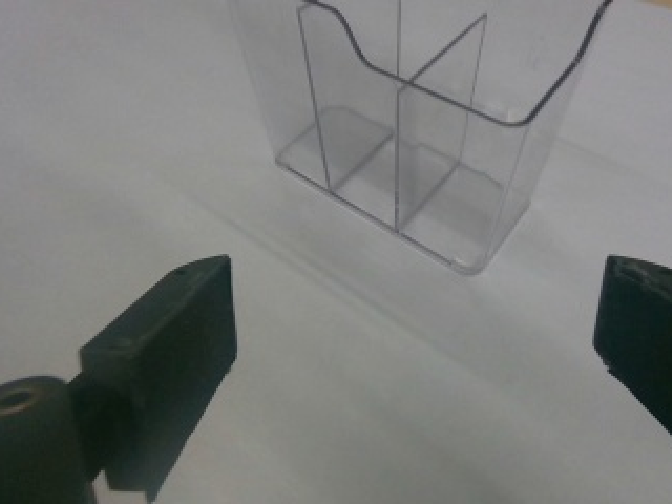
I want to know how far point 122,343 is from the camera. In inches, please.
2.6 inches

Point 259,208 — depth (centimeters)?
23.4 centimeters

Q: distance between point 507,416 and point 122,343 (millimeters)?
144 millimeters

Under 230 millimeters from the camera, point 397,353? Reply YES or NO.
YES

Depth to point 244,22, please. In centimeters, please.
17.9 centimeters

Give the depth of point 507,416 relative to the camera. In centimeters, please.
16.5 centimeters

